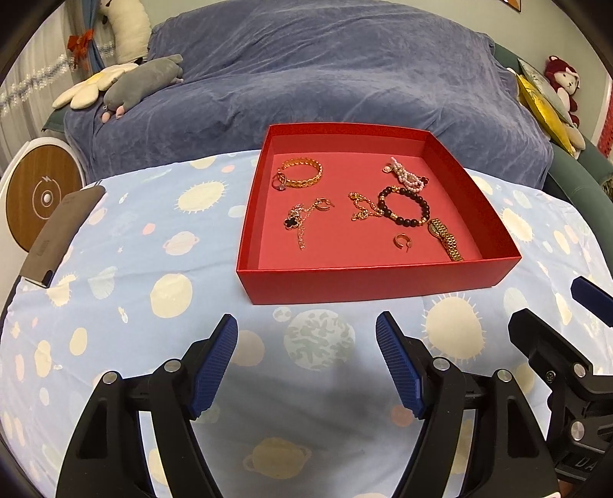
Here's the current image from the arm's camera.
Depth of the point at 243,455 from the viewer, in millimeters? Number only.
115
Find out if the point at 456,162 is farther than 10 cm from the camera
yes
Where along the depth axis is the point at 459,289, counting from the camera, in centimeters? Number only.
18.6
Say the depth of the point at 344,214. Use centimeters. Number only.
24.9
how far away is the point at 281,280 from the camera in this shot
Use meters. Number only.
0.157
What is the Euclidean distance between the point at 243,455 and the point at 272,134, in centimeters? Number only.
35.7
